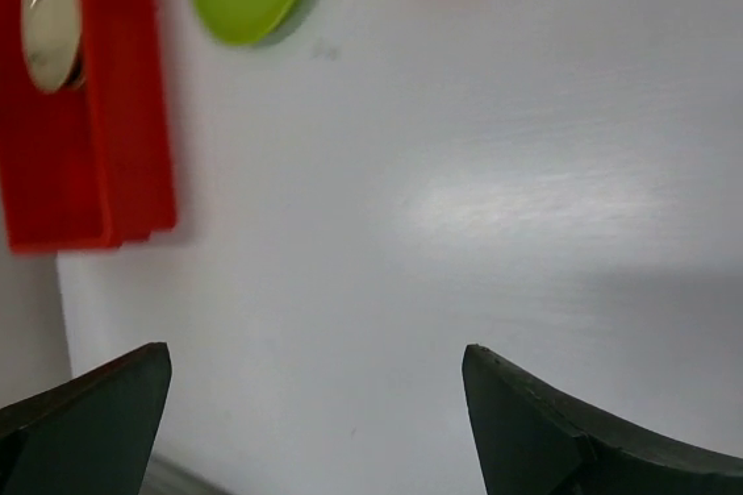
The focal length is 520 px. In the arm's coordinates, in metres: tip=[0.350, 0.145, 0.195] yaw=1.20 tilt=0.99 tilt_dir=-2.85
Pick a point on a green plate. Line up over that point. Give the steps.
Green plate: at (241, 9)
Where the gripper would land: (551, 290)
Gap right in the picture ≈ -0.239 m
Gap up in the picture ≈ 0.197 m
Picture right, in the arm's axes = (cos(yaw), sin(yaw)) = (cos(1.20), sin(1.20)) = (0.362, 0.932)
Picture up, in the arm's axes = (-sin(yaw), cos(yaw)) = (-0.932, 0.362)
Move = gap right × picture right + gap up × picture up = -0.239 × (0.362, 0.932) + 0.197 × (-0.932, 0.362) = (-0.270, -0.151) m
Goal = tip + move = (0.350, 0.145) + (-0.270, -0.151) = (0.080, -0.006) m
Length of the move = √((-0.270)² + (-0.151)²) = 0.309 m
Lined up already (within 0.02 m)? 0.309 ≥ 0.02, so no
